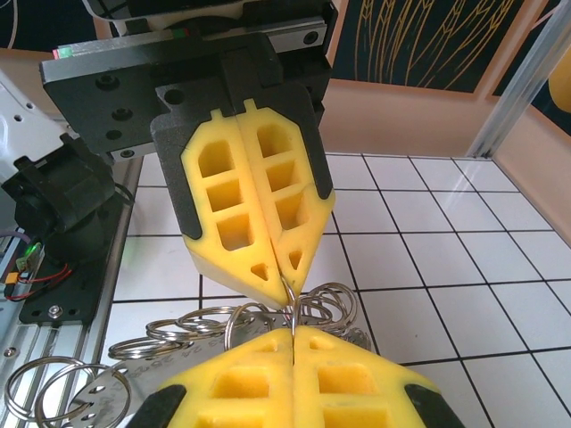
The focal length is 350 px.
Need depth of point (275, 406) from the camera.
~58 mm.
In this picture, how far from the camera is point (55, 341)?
~359 mm.
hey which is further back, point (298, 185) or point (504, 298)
Point (504, 298).
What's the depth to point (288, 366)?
~70 mm.
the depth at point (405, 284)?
~480 mm.
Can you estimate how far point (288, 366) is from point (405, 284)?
~447 mm.
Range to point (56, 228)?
~347 mm.
